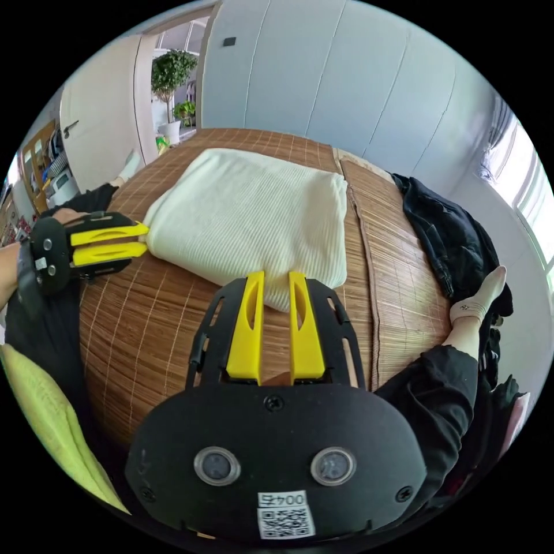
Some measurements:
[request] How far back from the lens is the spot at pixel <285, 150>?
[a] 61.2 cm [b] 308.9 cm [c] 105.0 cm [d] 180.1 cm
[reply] [a] 61.2 cm
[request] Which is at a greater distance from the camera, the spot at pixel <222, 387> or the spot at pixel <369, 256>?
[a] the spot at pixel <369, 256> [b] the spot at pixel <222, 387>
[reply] [a] the spot at pixel <369, 256>
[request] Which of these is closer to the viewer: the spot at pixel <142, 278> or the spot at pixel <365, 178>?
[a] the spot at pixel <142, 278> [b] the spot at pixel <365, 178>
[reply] [a] the spot at pixel <142, 278>
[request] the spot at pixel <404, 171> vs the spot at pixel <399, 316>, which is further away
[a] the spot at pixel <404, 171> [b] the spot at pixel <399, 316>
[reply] [a] the spot at pixel <404, 171>
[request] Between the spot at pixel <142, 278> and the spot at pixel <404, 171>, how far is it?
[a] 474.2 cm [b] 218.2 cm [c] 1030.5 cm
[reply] [b] 218.2 cm
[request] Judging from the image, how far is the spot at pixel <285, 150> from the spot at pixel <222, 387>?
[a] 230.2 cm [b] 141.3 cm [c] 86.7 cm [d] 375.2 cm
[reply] [c] 86.7 cm
